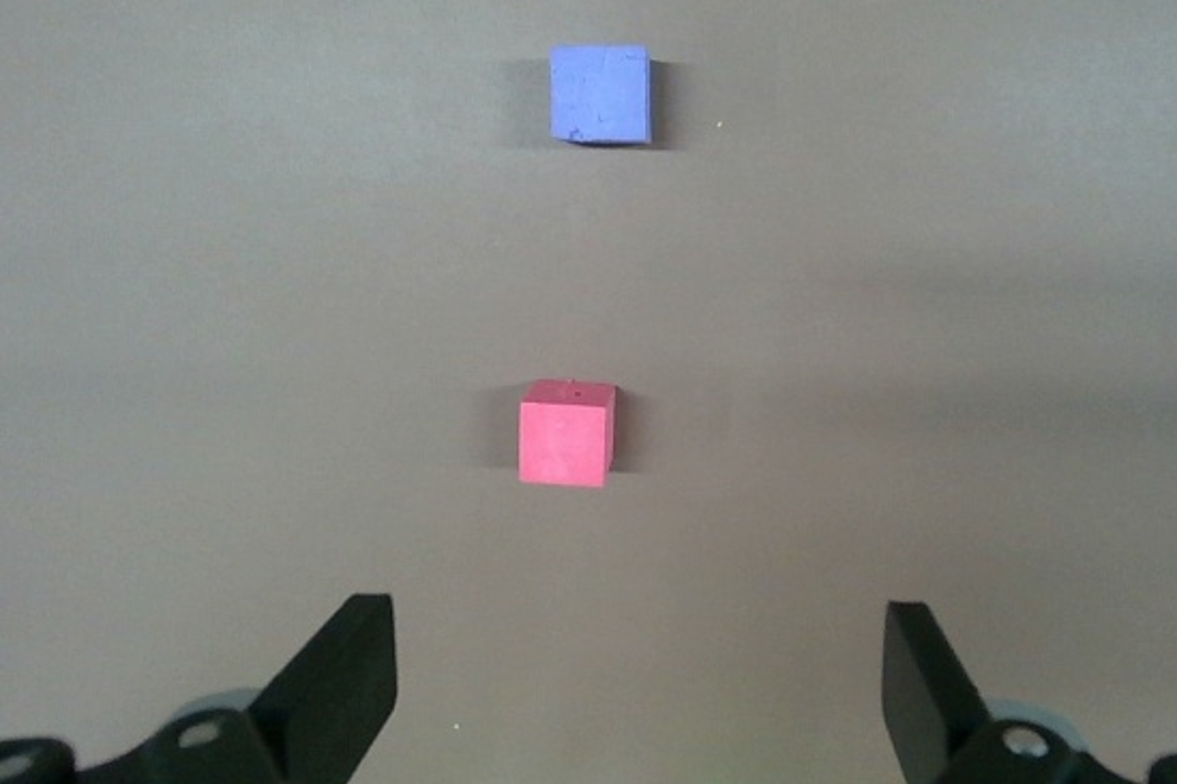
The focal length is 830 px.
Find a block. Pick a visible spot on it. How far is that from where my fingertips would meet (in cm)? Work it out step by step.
Where the fingertips would meet: pixel (640, 648), depth ≈ 16.4 cm
Block: pixel (603, 84), depth ≈ 53.0 cm
Forward = object depth − fingertip depth = 53.0 − 16.4 = 36.6 cm
Right of the fingertips ≈ -4.7 cm
Down from the fingertips ≈ -22.2 cm
Distance = √(forward² + right² + down²) = √(36.6² + (-4.7)² + (-22.2)²) = 43.1 cm
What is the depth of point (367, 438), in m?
0.638
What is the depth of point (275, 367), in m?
0.627
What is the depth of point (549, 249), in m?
0.609
